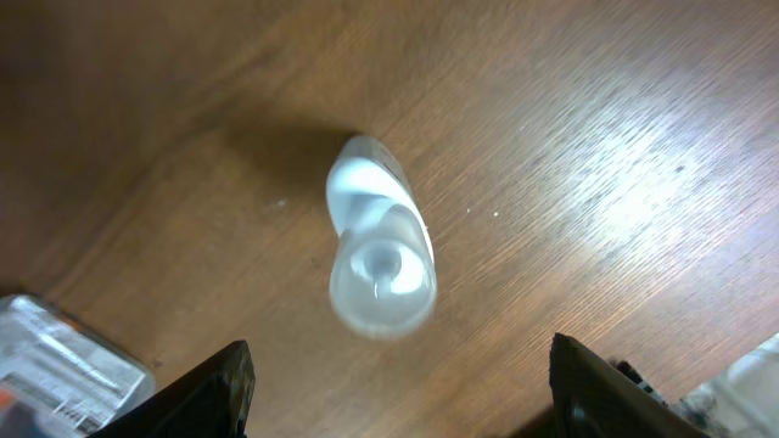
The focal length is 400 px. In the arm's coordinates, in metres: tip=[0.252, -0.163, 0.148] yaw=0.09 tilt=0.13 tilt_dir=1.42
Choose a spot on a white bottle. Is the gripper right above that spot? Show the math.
White bottle: at (382, 278)
Spot straight below the gripper: (382, 280)
Offset right in the picture: about 0.000 m
Offset up in the picture: about 0.001 m
Picture right, in the arm's axes = (cos(yaw), sin(yaw)) = (cos(0.09), sin(0.09)) = (0.996, 0.090)
Picture up, in the arm's axes = (-sin(yaw), cos(yaw)) = (-0.090, 0.996)
Move = offset right * picture right + offset up * picture up = 0.000 * (0.996, 0.090) + 0.001 * (-0.090, 0.996) = (0.000, 0.001) m
Target = tip + move = (0.252, -0.163) + (0.000, 0.001) = (0.252, -0.162) m
Length of the move = sqrt(0.000^2 + 0.001^2) = 0.001 m
Lined up (within 0.02 m)? 0.001 < 0.02, so yes
